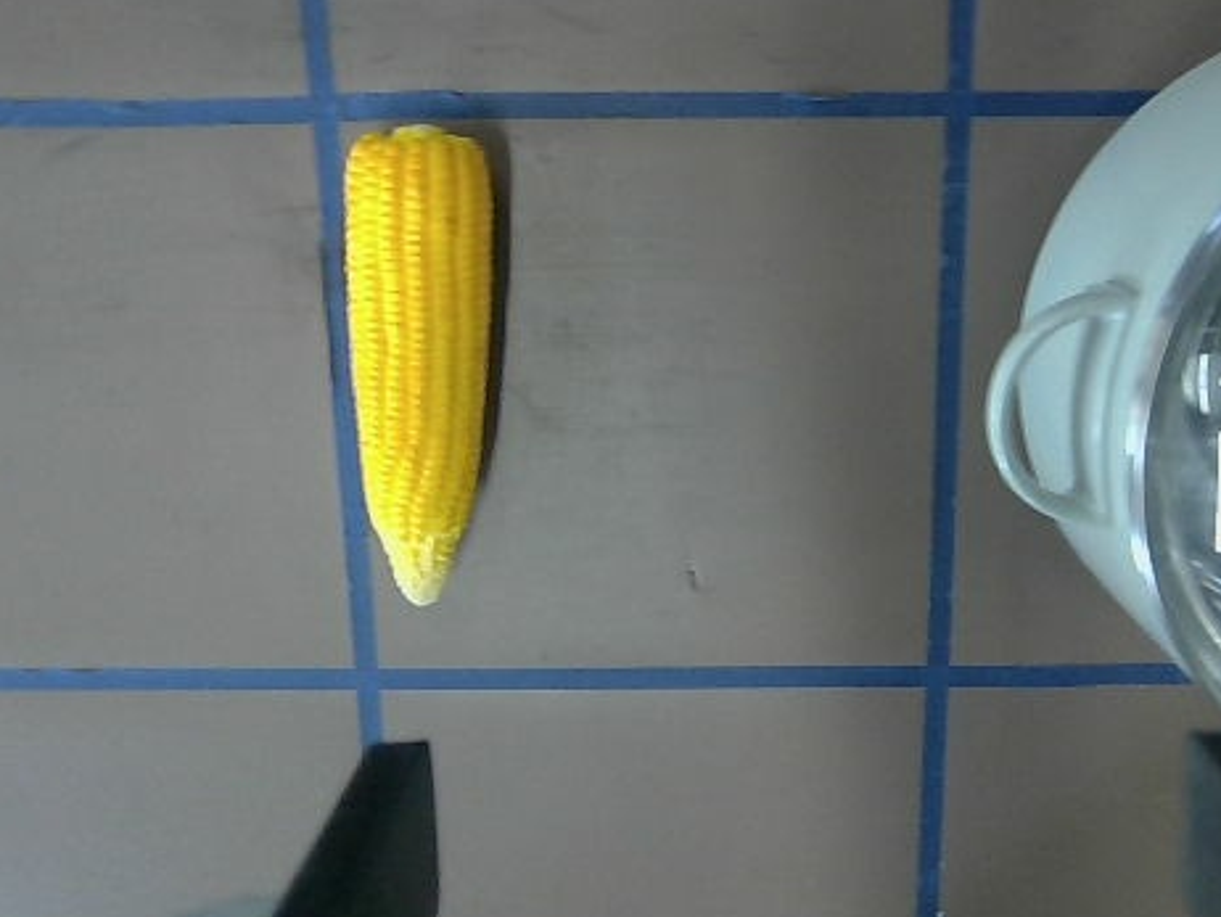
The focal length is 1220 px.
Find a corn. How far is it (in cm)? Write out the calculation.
Position in the image: (416, 255)
Edge pixels: (418, 128), (418, 603)
Size in pixels = 603 - 128 = 475 px
Physical size ≈ 18.5 cm
Distance from the camera = focal length · physical size / size in pixels = 1220 · 18.5 / 475 = 47.5 cm
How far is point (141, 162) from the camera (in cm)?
46.8
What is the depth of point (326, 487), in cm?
49.8
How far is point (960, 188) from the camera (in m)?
0.47
